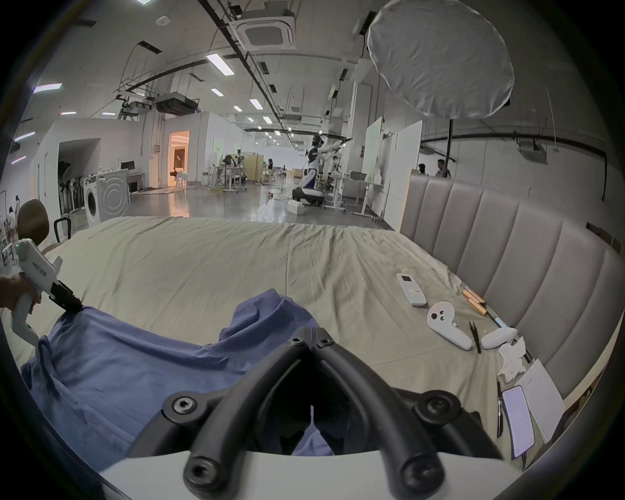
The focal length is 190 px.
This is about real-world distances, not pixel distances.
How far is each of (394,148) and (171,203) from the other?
15.899ft

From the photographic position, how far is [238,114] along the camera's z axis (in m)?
5.699

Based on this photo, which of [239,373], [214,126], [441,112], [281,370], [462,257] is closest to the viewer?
[281,370]

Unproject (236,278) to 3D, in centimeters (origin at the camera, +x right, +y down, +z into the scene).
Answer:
(-19.0, 7.0, 43.1)

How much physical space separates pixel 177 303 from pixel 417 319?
1.735 ft

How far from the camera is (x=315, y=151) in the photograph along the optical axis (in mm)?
3499

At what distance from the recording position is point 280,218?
9.159ft

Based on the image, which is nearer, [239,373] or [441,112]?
[239,373]

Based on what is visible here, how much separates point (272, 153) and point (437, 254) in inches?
275.26

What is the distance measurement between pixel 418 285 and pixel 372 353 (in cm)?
30.1

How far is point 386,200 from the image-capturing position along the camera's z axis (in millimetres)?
3158

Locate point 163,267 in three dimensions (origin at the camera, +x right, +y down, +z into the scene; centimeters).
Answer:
(-42.1, 4.9, 41.0)

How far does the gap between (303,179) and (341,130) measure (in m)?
4.020

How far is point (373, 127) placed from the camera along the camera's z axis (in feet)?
11.025

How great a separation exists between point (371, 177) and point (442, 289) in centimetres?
335.9

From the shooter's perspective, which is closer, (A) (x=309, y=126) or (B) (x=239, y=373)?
(B) (x=239, y=373)

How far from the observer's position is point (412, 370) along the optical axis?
0.791 feet

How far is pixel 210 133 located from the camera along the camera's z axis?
5.213m

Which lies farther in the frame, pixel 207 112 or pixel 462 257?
pixel 207 112

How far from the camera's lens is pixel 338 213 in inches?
141.86

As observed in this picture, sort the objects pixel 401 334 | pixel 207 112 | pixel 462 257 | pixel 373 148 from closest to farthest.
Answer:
pixel 401 334 → pixel 462 257 → pixel 373 148 → pixel 207 112

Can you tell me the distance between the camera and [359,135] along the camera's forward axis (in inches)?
191.60

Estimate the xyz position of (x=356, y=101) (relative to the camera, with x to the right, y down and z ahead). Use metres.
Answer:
(1.355, -4.661, 4.446)
